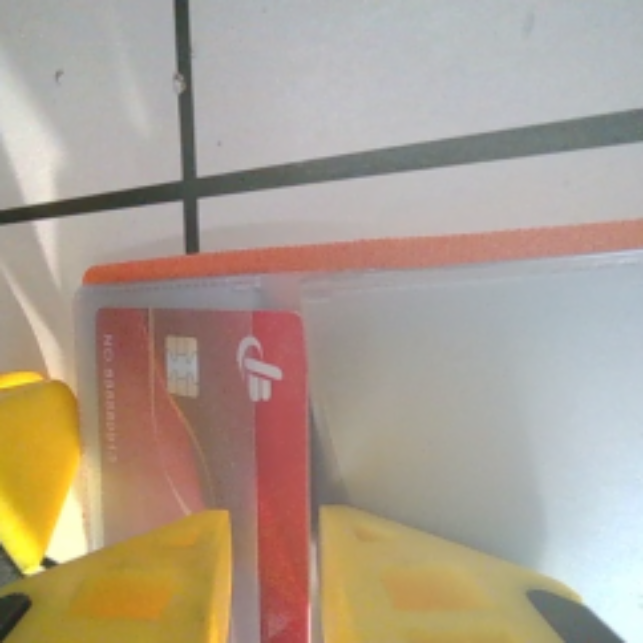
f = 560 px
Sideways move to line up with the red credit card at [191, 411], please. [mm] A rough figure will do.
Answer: 15mm to the left
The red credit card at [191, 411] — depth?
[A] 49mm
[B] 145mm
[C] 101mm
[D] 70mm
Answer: [C] 101mm
